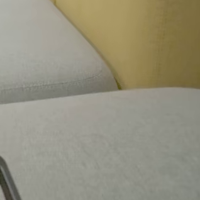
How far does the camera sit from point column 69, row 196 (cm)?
26.5 centimetres.
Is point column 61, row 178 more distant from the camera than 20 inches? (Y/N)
N.
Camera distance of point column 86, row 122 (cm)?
38.4 centimetres.
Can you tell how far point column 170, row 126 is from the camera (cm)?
38.6 centimetres.
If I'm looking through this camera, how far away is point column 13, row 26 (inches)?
34.3 inches.
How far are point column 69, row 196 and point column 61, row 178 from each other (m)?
0.024 metres.
